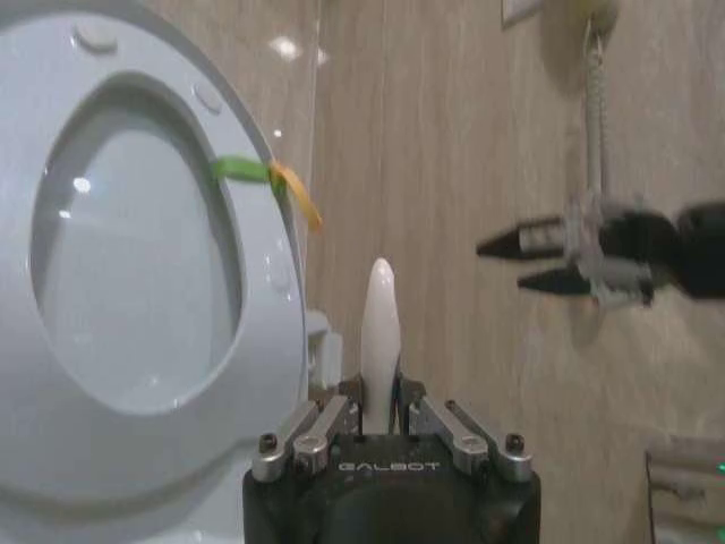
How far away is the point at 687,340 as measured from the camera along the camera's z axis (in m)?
0.493

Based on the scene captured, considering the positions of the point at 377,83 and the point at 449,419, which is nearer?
the point at 449,419

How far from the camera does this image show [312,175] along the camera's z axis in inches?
42.67

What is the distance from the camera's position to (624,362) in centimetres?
53.7

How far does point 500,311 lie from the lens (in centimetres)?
66.6

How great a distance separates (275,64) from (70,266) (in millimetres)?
752

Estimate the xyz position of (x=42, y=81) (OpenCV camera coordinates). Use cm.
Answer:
(-35.1, -16.1, 39.8)

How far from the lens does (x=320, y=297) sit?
99.4 centimetres

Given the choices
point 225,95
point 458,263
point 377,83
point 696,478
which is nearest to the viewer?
point 696,478

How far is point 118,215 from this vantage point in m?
0.446

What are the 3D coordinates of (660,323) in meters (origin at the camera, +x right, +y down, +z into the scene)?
(0.414, 0.048, 0.513)

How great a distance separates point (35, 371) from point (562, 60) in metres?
0.780

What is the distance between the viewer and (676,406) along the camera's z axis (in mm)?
493

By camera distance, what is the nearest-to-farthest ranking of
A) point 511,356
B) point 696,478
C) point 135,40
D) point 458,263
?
point 696,478 < point 135,40 < point 511,356 < point 458,263

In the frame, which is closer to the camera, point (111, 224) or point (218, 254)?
point (111, 224)

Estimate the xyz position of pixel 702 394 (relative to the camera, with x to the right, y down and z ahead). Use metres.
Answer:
(0.440, 0.114, 0.478)

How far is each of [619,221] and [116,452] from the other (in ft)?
1.496

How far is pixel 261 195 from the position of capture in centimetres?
53.8

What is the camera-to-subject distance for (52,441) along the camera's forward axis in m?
0.323

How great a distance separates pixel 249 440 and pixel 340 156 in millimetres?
676

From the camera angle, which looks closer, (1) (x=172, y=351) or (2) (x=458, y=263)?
(1) (x=172, y=351)

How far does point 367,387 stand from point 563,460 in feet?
1.711

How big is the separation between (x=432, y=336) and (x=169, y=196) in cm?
50.4
